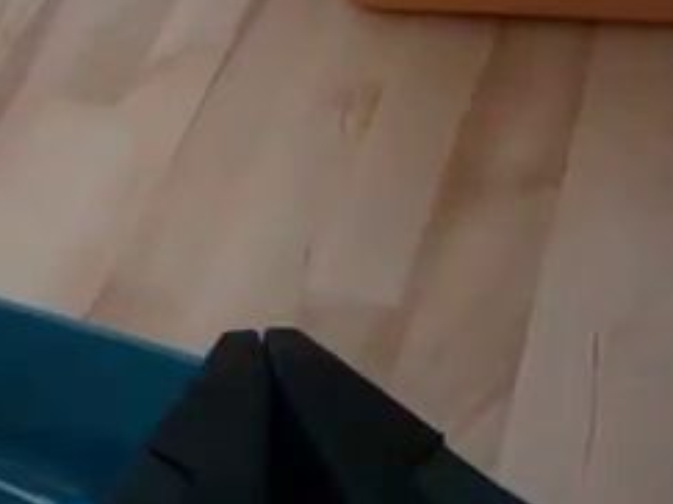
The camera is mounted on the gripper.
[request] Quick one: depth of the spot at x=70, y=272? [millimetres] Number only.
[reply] 420
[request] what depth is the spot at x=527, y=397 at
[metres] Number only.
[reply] 0.365
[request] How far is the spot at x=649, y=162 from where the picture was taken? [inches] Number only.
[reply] 16.6
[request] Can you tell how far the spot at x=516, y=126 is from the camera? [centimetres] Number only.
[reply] 44.1
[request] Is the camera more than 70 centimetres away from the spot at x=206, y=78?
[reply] no
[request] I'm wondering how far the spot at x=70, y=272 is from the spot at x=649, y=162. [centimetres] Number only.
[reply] 26.7
